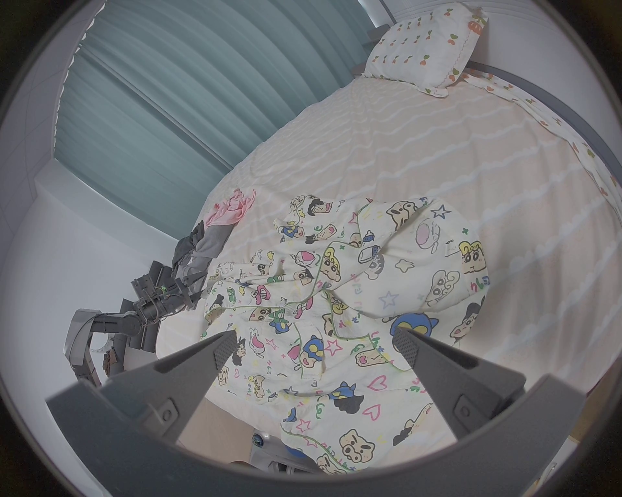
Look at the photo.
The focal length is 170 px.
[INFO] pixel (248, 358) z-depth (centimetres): 27.2
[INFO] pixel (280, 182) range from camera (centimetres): 52.8
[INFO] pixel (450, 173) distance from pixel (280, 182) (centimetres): 46.7
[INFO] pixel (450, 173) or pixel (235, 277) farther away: pixel (235, 277)
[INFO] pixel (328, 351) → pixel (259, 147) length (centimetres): 128.3
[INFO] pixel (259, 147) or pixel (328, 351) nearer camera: pixel (328, 351)
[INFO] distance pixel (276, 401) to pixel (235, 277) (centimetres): 31.6
